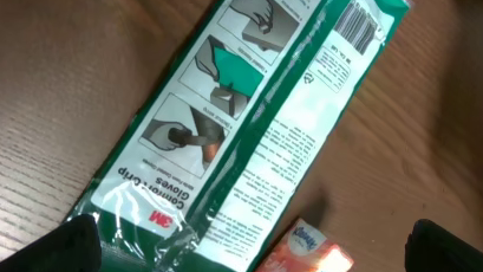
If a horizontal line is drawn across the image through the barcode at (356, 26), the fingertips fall below it.
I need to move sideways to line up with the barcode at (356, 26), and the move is 3.2 in to the right.
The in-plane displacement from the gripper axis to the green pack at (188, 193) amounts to 1.8 in to the left and 4.0 in down.
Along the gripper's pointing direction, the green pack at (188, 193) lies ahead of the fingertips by 5.5 in.
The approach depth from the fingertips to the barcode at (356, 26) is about 9.1 in.
